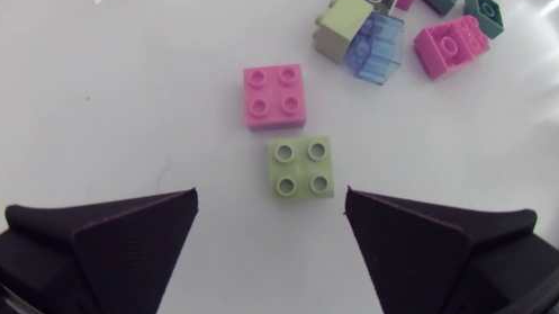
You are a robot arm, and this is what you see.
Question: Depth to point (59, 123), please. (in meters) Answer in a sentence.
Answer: Point (59, 123) sits about 0.150 m away.

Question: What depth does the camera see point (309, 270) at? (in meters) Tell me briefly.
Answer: Close to 0.139 m.

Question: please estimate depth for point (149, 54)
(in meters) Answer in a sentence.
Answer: It's roughly 0.152 m from the lens.

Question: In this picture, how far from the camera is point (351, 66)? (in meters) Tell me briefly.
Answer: 0.146 m.

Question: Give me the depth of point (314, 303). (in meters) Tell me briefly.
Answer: 0.137 m from the camera.

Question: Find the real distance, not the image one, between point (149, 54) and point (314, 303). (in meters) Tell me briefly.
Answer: Straight line: 0.197 m.

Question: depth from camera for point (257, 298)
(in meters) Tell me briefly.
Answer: Approximately 0.138 m.

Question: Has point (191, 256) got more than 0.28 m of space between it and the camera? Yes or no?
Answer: no

